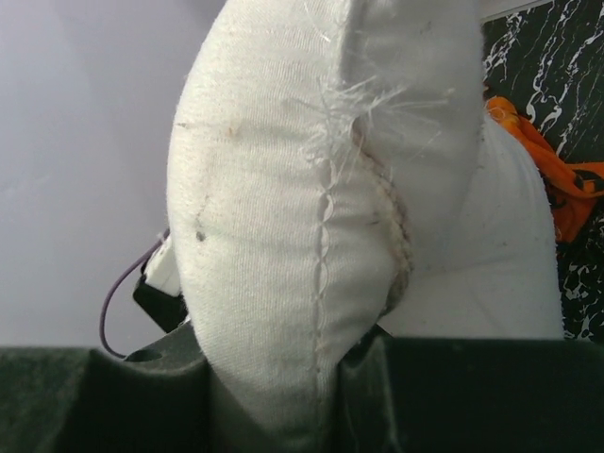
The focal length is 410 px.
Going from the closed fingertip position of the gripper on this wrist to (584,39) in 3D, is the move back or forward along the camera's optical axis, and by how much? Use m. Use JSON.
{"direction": "forward", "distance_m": 0.384}

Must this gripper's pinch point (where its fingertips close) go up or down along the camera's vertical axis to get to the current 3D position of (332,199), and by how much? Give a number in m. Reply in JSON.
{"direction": "up", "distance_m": 0.024}

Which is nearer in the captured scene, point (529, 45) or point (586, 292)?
point (586, 292)

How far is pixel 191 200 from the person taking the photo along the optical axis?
0.08 metres

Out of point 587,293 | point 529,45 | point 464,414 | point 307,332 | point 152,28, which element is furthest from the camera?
point 152,28

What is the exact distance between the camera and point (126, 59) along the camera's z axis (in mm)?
820

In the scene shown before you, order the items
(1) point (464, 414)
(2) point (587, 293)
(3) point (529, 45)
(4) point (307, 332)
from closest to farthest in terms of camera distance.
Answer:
1. (1) point (464, 414)
2. (4) point (307, 332)
3. (2) point (587, 293)
4. (3) point (529, 45)

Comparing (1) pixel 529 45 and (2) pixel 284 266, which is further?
(1) pixel 529 45

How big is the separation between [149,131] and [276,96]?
0.86 meters

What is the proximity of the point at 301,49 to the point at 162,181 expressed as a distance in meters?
0.88

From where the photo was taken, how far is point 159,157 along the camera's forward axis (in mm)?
882

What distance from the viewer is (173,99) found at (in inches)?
33.87

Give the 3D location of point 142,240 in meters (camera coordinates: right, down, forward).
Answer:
(-0.357, 0.031, 0.916)

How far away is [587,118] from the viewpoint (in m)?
0.49

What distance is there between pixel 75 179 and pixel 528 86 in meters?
0.85

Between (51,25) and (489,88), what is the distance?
806 mm

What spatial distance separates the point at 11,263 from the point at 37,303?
0.10 meters

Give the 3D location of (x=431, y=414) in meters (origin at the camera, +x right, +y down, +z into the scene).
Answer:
(0.010, 0.014, 0.030)

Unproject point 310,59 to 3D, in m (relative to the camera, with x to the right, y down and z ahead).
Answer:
(0.002, -0.032, 0.079)

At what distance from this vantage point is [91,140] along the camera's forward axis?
33.09 inches

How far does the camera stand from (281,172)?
0.251 ft

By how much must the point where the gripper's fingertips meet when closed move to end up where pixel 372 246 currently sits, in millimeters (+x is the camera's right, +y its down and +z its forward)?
(19, -15, -70)

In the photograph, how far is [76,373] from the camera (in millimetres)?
32

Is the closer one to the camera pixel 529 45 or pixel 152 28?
pixel 529 45

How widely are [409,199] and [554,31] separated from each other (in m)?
0.67

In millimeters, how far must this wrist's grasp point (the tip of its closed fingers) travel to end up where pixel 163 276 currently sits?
465

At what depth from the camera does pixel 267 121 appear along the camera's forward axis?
78mm
